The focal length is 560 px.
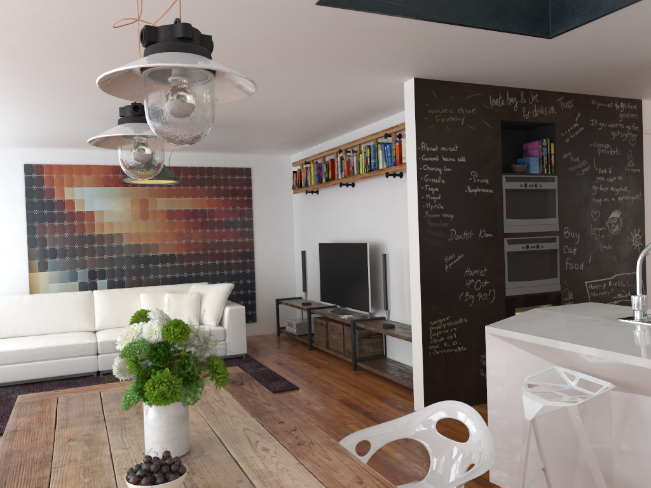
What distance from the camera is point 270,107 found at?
4.95 m

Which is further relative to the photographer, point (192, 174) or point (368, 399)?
point (192, 174)

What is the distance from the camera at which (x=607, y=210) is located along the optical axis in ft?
16.3

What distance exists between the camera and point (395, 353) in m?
5.61

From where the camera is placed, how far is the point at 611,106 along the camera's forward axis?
500 cm

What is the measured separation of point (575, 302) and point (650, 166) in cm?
165

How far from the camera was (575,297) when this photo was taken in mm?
4827

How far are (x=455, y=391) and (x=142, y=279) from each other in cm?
445

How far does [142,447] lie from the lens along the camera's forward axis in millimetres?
1755

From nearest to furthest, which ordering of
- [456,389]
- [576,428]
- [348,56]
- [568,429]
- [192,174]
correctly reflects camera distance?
[576,428] < [568,429] < [348,56] < [456,389] < [192,174]

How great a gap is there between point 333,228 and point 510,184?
2.71 m

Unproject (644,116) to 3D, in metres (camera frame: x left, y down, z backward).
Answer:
(-2.94, -1.17, -5.19)

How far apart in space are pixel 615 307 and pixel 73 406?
112 inches

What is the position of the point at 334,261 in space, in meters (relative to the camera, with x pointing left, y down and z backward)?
(-0.10, 0.20, -6.37)

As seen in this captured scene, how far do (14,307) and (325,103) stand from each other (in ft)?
12.8

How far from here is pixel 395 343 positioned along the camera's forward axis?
5605 millimetres

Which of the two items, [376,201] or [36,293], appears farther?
[36,293]

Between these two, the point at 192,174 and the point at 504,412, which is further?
the point at 192,174

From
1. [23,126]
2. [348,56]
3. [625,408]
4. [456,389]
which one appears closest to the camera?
[625,408]

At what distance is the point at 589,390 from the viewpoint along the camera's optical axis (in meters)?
2.47

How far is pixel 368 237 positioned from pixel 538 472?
3.78 meters

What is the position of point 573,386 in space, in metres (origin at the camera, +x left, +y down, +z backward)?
(-1.05, 0.60, -2.38)

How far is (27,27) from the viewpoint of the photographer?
9.61 ft
